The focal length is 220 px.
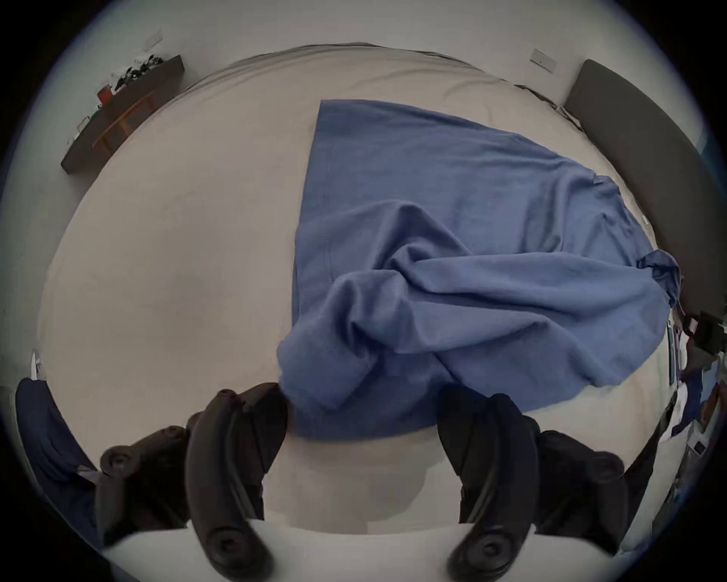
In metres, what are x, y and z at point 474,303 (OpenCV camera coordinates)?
(0.089, 0.009, 0.158)

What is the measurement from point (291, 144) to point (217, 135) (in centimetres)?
13.5

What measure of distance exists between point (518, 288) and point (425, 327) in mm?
91

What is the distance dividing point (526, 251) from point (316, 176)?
19.6cm

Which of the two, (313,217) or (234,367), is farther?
(313,217)

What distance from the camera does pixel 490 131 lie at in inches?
7.89

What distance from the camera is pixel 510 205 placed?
0.527 feet

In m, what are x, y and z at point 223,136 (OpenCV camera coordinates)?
(-0.173, -0.191, 0.183)

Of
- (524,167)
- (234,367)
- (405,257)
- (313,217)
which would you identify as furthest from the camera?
(524,167)

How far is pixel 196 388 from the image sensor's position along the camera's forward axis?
3.80 inches

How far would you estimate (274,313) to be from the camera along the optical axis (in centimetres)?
11.5

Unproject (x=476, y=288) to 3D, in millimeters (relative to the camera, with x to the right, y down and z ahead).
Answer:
(88, -3, 155)

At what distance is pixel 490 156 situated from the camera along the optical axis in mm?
180

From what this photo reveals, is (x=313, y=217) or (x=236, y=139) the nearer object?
(x=313, y=217)

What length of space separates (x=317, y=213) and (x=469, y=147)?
7.23 inches

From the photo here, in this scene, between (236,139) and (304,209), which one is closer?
(304,209)

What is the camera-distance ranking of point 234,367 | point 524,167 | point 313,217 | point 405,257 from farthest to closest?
point 524,167 > point 405,257 > point 313,217 > point 234,367

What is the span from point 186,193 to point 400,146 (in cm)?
21.2

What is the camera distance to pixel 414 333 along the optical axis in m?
0.144

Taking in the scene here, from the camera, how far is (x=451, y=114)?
0.719 ft

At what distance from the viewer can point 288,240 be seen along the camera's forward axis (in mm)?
131

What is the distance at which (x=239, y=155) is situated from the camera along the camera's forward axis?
164mm

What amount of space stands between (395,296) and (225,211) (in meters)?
0.143
